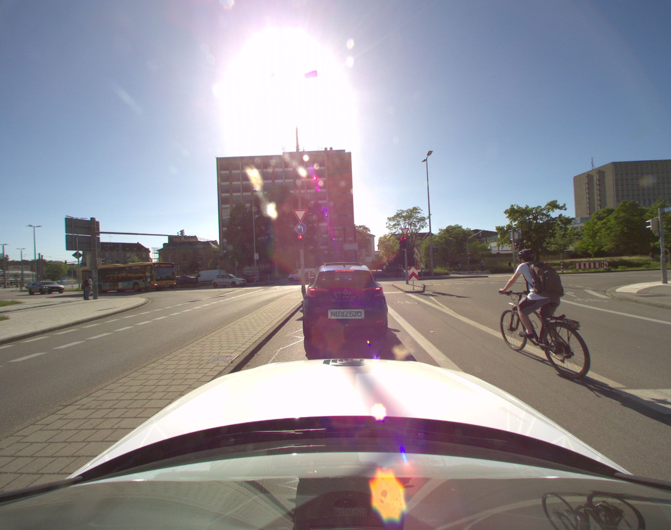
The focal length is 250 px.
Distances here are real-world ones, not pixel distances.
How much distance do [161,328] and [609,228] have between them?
7039 centimetres

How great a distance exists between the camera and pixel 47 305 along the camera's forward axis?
16088mm

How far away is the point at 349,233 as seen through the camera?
79.9 meters

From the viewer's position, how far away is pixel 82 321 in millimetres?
8664

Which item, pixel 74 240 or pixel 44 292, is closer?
pixel 74 240

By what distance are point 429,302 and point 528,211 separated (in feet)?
158

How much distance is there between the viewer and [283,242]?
50800 mm

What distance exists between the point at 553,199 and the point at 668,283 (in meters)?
41.6

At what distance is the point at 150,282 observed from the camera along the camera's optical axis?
84.0ft

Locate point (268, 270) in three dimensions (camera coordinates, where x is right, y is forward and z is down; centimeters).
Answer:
(-1912, 6660, 179)

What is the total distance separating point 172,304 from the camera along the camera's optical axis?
41.8ft

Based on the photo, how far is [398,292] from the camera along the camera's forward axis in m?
13.6

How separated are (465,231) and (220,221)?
69923 millimetres

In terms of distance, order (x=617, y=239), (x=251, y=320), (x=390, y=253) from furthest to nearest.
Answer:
(x=390, y=253)
(x=617, y=239)
(x=251, y=320)

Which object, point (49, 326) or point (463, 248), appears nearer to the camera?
point (49, 326)

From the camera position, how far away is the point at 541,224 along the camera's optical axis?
139ft

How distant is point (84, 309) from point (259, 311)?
11183 mm

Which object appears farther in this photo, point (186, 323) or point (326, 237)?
point (326, 237)

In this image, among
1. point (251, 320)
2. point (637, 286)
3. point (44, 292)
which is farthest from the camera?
point (44, 292)

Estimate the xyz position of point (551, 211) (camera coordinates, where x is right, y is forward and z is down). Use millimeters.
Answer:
(37395, 44540, -9115)

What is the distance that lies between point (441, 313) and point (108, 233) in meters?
25.3

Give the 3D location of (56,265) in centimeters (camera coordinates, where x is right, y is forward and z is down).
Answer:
(-6254, 5539, 32)

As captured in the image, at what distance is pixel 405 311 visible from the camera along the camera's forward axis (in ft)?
26.4
